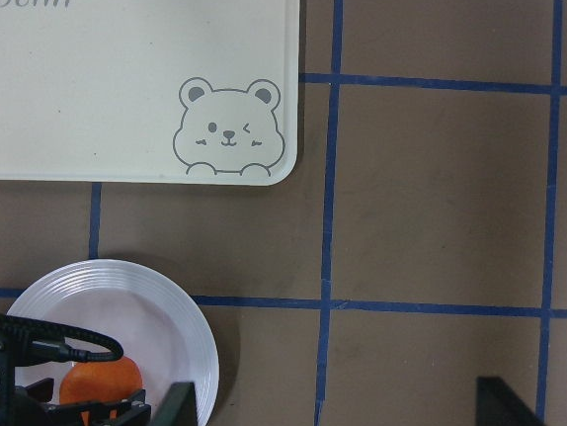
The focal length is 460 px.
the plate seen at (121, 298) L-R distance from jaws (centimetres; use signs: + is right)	-19
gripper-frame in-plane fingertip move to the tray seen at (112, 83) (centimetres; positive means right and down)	[-21, -17]
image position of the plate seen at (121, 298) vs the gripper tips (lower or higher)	higher
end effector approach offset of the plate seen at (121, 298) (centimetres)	30
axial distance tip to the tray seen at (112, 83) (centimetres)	34
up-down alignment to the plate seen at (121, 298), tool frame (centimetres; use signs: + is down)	5
